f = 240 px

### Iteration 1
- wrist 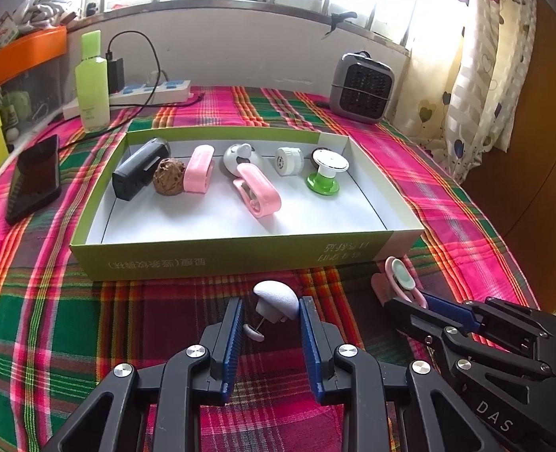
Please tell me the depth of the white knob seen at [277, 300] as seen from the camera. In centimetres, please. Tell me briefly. Somewhere near 10.9 centimeters.
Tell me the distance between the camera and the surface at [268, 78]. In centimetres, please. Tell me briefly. Roughly 54.8 centimeters.
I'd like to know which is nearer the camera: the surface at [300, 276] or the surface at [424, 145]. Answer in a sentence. That's the surface at [300, 276].
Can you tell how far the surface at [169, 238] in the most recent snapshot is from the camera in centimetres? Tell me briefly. 16.0 centimeters or so.
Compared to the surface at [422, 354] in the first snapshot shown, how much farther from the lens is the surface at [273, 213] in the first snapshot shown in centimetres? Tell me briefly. About 6.6 centimeters further away.

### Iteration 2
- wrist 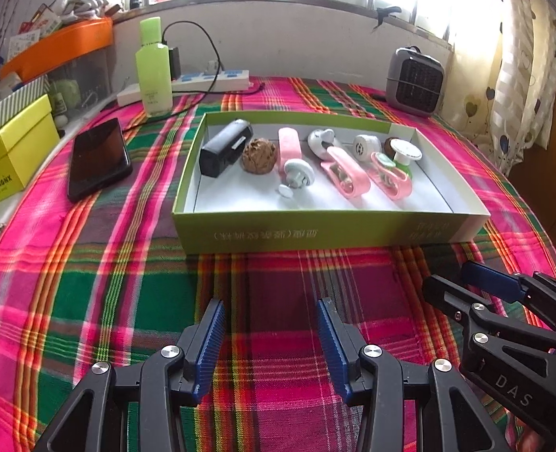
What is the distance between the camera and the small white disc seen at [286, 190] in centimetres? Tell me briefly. 18.5 centimeters.
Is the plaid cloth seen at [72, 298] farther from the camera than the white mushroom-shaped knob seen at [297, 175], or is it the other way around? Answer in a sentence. My answer is the white mushroom-shaped knob.
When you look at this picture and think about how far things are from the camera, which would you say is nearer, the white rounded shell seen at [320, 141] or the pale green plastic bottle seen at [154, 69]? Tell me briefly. The white rounded shell, it seems.
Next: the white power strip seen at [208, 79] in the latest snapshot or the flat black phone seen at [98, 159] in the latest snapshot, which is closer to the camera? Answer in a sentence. The flat black phone is in front.
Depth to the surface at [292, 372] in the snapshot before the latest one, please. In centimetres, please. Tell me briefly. Looks like 11.4 centimeters.
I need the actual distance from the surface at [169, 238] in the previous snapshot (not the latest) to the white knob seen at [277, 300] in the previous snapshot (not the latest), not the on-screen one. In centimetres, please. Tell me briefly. ~9.5 centimeters
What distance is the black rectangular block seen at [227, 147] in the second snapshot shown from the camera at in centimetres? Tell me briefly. Roughly 18.9 centimeters.
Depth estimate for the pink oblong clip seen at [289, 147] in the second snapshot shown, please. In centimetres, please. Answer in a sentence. I'd estimate 19.8 centimeters.
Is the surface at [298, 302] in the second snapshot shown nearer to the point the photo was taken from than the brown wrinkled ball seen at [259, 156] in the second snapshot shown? yes
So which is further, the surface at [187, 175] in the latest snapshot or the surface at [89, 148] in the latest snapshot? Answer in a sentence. That's the surface at [89, 148] in the latest snapshot.
